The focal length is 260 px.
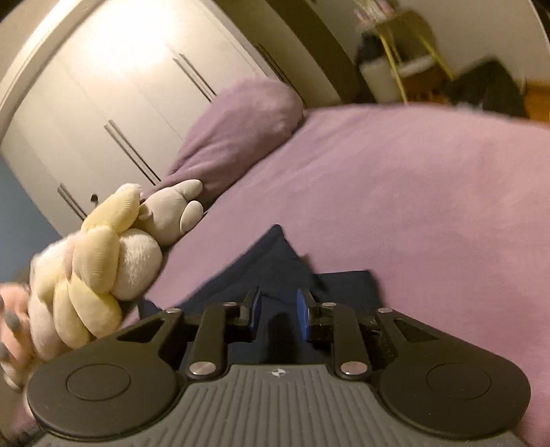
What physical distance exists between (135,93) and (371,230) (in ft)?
7.056

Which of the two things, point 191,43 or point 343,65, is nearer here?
point 191,43

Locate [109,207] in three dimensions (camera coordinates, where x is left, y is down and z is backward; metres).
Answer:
(0.418, -0.067, -0.537)

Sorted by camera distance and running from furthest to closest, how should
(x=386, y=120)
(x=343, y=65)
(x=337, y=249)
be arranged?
(x=343, y=65) > (x=386, y=120) > (x=337, y=249)

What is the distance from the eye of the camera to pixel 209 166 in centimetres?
66.3

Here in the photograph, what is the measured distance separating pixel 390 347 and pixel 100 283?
0.590 m

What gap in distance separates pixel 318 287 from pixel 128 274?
486 mm

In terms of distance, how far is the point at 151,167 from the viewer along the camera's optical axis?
6.052 feet

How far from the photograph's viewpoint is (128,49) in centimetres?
140.9

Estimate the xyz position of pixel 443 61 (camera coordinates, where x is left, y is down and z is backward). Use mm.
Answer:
(-1170, -1229, -1227)

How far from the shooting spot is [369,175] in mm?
269

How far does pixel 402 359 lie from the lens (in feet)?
0.185

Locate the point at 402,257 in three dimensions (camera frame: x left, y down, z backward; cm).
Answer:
(-8.5, 1.6, -16.2)

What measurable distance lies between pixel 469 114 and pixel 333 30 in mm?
2671

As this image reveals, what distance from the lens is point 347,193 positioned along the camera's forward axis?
0.884ft

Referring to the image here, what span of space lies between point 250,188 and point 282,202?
0.598ft

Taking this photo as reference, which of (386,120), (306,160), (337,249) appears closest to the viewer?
(337,249)

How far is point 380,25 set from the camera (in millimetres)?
1194

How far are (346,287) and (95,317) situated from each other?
59.3 cm

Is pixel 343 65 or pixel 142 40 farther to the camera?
pixel 343 65

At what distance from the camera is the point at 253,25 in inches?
99.95

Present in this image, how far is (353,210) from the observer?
0.786 feet

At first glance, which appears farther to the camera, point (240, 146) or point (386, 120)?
point (240, 146)
